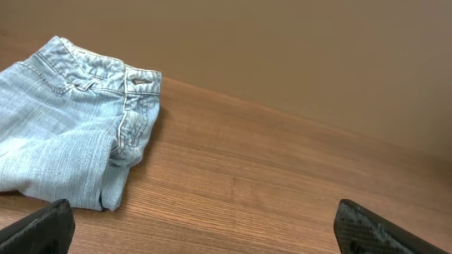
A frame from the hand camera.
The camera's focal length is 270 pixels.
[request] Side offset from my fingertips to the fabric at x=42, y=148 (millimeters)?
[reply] 157 millimeters left or so.
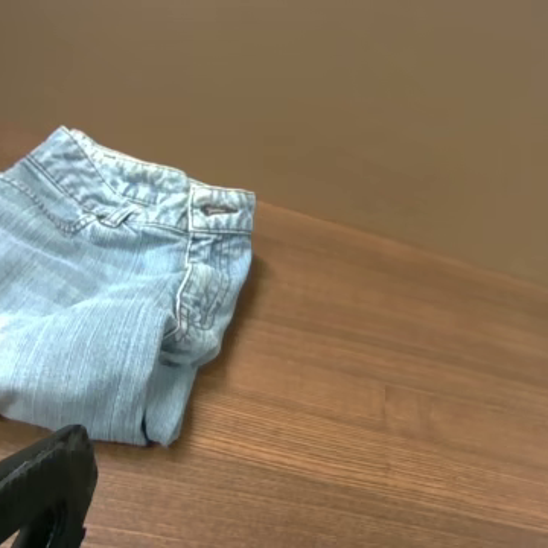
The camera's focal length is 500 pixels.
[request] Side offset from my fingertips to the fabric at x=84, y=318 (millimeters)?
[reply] 138 millimeters left or so.
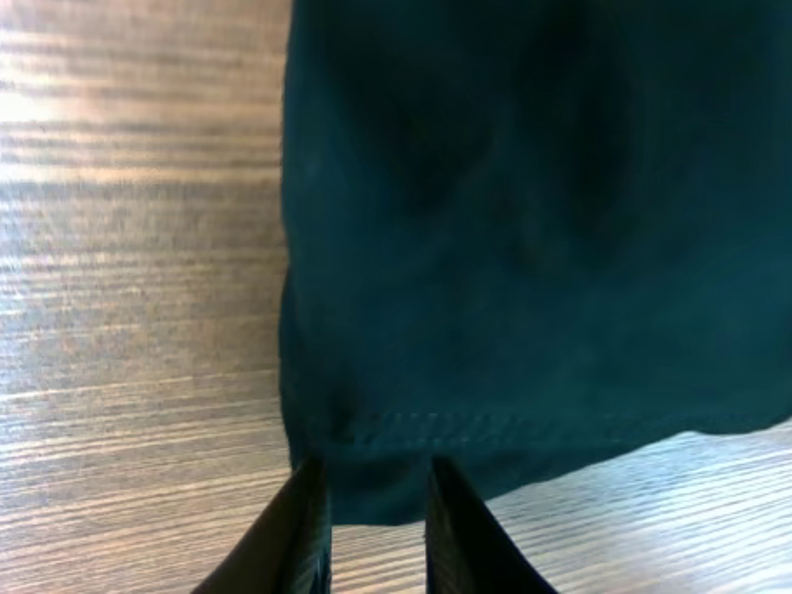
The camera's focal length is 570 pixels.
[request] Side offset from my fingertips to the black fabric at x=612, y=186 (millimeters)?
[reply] 55 millimeters right or so.
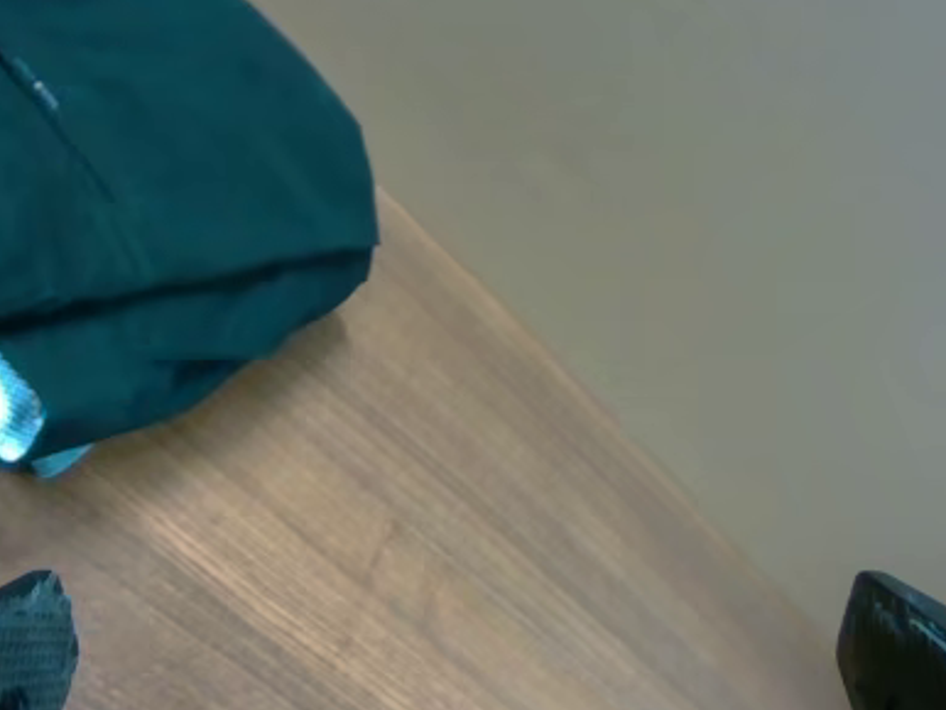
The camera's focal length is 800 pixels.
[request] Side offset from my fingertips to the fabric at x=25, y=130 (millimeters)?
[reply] 147 millimeters left or so.
